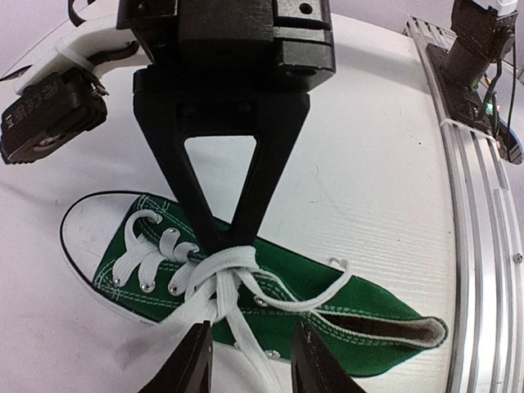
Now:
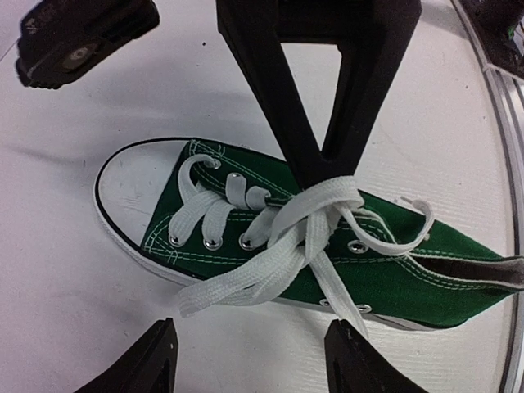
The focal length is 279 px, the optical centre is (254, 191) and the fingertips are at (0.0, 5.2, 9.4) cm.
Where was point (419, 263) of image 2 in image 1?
[325, 318]
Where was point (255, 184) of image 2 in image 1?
[185, 240]
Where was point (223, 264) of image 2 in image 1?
[155, 304]
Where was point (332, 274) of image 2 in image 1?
[242, 322]
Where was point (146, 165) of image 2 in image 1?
[101, 214]
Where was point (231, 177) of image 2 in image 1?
[167, 232]
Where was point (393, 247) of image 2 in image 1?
[292, 304]
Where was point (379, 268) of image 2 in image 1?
[286, 320]
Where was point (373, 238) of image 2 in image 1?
[271, 297]
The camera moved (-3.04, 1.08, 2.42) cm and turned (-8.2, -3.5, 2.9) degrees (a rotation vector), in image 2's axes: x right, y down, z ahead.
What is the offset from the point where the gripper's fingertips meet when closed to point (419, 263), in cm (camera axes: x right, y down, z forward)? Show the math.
Match in image 1: (325, 318)
Lens distortion: too large to triangulate
Depth ≈ 11.3 cm
Right of the camera ≈ 7.8 cm
Down from the camera ≈ 3.4 cm
From the fingertips = (right, down, depth) - fingertips = (7.8, 3.4, 11.3) - (0.0, 5.2, 9.4) = (7.8, -1.8, 1.9) cm
Is that point where the fingertips would close? no
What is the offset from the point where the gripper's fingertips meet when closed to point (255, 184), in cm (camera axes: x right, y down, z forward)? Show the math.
Match in image 1: (185, 240)
Lens distortion: small
Without the rotation = (185, 240) rotated by (8.2, 3.5, -2.9) degrees = (205, 202)
Disparity in x = 205 - 255 = -50 px
Pixels from centre = 205 - 254 = -49 px
Depth = (focal length · move right - pixels from centre · move ahead) / disparity = (279 · (-3.04) - (-49) · 2.42) / (-50) = (-848.16 - (-118.58)) / (-50) = -729.58 / (-50) = 14.6 cm
Right of the camera = (x - centre x) · depth / focal length = (255 - 254) · 14.6 / 279 = 0.1 cm
Down from the camera = (y - centre y) · depth / focal length = (184 - 191) · 14.6 / 279 = -0.4 cm
From the fingertips = (right, down, depth) - fingertips = (0.1, -0.4, 14.6) - (0.0, 5.2, 9.4) = (0.1, -5.6, 5.2) cm
Is that point where the fingertips would close? no
